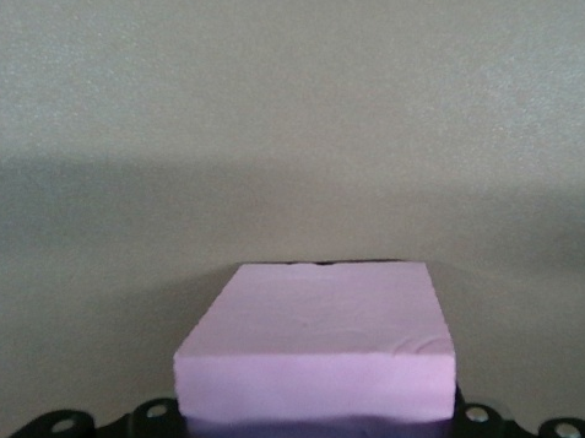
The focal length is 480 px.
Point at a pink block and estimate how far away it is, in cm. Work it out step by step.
Pixel: (319, 338)
Edges: (180, 345), (451, 341)
Size in pixels = sqrt((451 - 180)^2 + (345 - 341)^2) = 271 px
True size ≈ 6.4 cm
Distance from the camera = focal length * true size / size in pixels = 480 * 6.4 / 271 = 11.3 cm
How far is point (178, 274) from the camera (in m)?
0.162
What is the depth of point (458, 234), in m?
0.168
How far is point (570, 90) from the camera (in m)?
0.165
